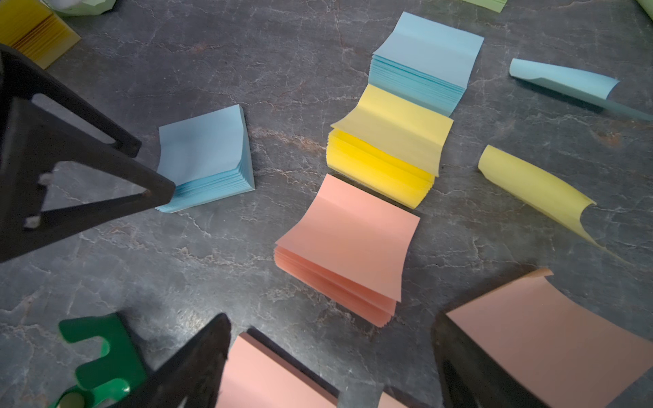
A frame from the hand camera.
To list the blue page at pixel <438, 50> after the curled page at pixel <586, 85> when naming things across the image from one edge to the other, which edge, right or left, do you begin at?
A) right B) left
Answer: A)
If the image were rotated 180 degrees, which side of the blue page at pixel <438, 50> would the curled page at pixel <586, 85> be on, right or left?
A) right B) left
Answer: B)
